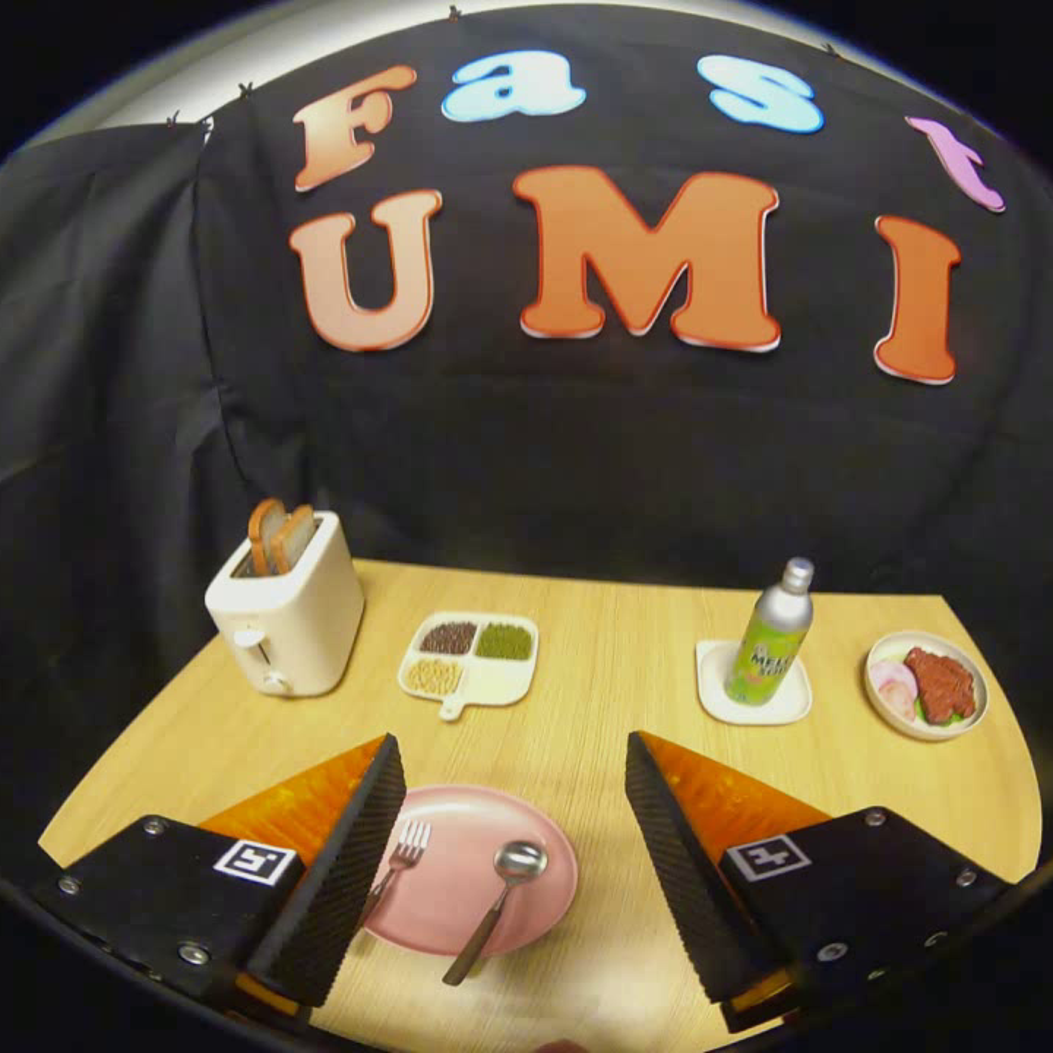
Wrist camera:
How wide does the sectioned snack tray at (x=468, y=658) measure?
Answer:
approx. 15.9 centimeters
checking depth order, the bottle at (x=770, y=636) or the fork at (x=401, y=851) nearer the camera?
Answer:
the fork
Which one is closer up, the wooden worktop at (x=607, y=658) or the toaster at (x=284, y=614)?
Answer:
the toaster
